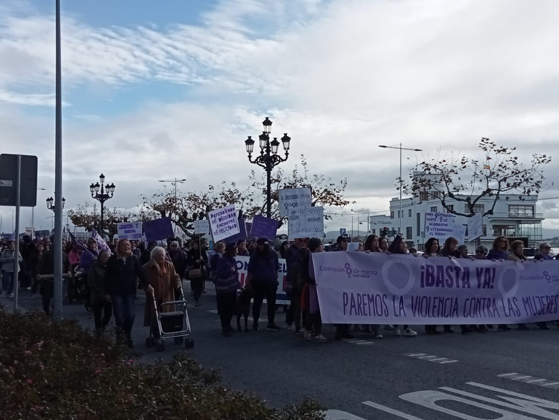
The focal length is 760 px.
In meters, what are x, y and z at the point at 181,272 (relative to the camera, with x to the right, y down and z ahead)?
(-3.01, 1.94, 23.68)

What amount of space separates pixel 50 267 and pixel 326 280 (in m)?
7.74

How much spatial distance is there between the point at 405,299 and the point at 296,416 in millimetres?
9835

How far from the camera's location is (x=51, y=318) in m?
12.2

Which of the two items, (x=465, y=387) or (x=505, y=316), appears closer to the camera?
(x=465, y=387)

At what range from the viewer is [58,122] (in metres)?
19.2

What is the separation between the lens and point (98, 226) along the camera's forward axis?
67.2m

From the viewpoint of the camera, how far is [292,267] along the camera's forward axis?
14.3 meters

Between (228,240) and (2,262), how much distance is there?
8329 millimetres

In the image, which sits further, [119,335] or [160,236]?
[160,236]

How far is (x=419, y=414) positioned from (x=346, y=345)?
5237 mm

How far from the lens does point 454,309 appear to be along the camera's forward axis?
15109mm

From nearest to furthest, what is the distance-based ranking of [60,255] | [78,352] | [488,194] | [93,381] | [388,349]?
[93,381]
[78,352]
[388,349]
[60,255]
[488,194]

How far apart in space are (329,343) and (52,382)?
7353 mm

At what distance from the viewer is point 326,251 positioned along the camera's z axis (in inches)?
583

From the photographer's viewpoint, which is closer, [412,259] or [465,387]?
[465,387]

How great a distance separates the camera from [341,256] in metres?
14.1

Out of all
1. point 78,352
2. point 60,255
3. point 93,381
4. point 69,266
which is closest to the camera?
point 93,381

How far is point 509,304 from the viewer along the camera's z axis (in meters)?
15.9

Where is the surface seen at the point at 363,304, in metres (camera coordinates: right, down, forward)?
(1.57, 1.77, 14.14)

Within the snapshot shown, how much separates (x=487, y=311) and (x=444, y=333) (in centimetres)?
121

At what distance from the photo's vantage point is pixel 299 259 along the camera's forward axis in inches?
558

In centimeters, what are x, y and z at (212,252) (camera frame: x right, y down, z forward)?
(-248, 157, 2846)
